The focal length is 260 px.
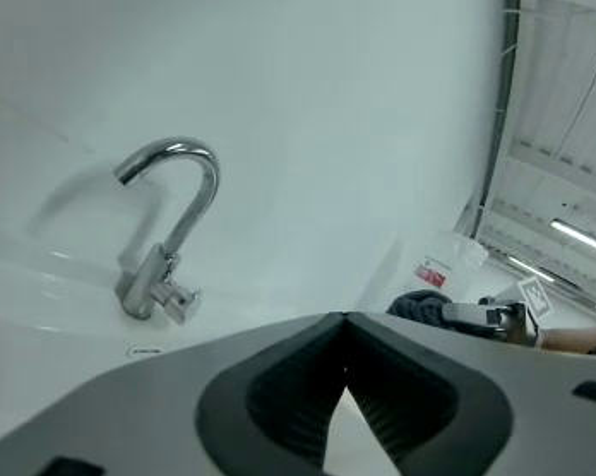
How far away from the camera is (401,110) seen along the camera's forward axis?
2.169ft

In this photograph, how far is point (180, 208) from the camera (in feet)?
1.291

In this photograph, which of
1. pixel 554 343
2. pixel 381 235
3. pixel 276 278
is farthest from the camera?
pixel 381 235

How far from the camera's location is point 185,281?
0.468m

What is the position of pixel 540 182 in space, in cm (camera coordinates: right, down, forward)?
(286.1, -55.0, 220.6)

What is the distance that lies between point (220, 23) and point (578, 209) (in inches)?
158.00

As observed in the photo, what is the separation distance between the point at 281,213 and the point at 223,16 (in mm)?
377

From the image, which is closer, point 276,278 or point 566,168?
point 276,278

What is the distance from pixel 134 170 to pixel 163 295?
0.643 feet

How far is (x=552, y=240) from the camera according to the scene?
2.979m

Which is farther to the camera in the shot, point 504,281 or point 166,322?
point 504,281

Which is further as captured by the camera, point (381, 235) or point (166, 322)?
point (381, 235)

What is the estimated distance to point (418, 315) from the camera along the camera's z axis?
0.989 feet

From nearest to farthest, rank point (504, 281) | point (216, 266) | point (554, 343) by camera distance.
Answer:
point (554, 343) → point (216, 266) → point (504, 281)

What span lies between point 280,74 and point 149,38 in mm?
202

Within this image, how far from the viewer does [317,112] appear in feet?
1.511

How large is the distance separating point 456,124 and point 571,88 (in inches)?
52.83

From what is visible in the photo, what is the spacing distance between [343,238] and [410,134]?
1.401 feet

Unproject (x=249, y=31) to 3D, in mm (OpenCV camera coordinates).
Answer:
(-80, -283, 292)

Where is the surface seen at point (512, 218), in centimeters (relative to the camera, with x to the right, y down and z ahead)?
(339.1, -18.5, 325.5)

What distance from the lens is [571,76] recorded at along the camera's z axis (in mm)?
985

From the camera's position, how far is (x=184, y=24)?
24.2 centimetres

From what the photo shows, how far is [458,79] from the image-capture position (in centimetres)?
83.5
